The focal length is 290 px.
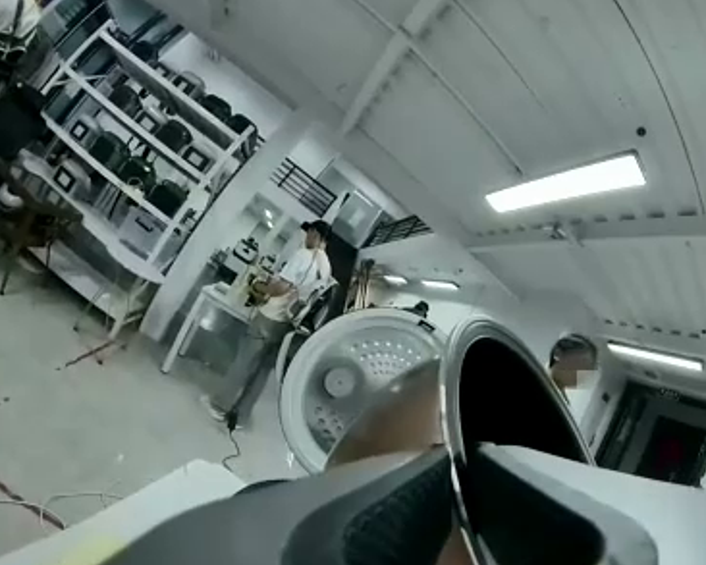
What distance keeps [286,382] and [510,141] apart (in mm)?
2288

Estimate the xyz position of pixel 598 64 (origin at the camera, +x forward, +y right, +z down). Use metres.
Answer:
(0.965, 1.143, -1.211)

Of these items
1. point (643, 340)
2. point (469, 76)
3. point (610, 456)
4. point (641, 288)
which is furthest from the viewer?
point (610, 456)

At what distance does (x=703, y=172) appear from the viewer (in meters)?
0.837

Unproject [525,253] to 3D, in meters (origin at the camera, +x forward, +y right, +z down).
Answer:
(2.928, 1.937, -0.371)

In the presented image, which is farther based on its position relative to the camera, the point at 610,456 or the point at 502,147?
the point at 610,456

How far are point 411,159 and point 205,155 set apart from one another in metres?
1.958

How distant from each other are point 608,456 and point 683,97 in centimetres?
555.4

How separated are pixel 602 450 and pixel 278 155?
21.325 feet

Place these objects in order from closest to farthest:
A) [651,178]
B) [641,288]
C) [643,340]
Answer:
1. [651,178]
2. [641,288]
3. [643,340]

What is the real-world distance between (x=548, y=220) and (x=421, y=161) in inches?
56.86

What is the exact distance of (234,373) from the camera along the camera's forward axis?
6.955 feet

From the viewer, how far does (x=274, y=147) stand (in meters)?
2.892

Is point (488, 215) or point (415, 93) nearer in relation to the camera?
point (415, 93)

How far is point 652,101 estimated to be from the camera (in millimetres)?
855

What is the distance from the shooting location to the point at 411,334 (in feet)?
1.326

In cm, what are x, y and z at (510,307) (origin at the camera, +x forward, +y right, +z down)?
(385.2, 229.0, 35.7)

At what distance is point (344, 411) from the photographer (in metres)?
0.384

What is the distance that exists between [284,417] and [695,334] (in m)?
4.044

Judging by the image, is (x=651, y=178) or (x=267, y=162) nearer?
(x=651, y=178)

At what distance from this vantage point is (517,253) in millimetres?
3031

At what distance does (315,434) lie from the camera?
1.227 ft

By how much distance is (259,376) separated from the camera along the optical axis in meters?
2.136
